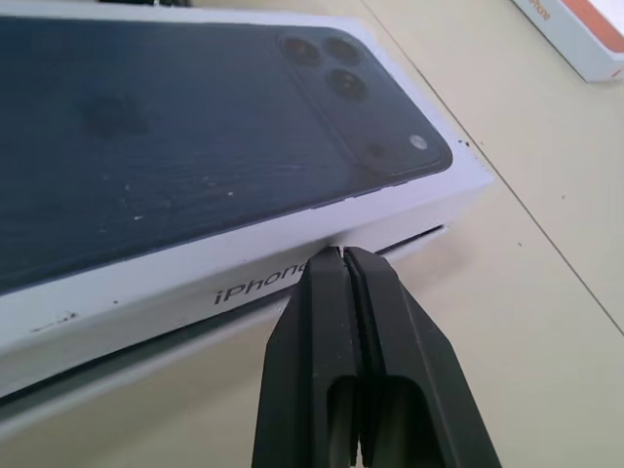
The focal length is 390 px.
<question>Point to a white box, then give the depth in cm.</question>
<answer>(127, 310), 7.5 cm</answer>
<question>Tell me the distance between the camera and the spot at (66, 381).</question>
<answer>Approximately 8.8 cm</answer>
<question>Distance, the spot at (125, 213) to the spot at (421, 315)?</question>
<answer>Approximately 6.4 cm</answer>
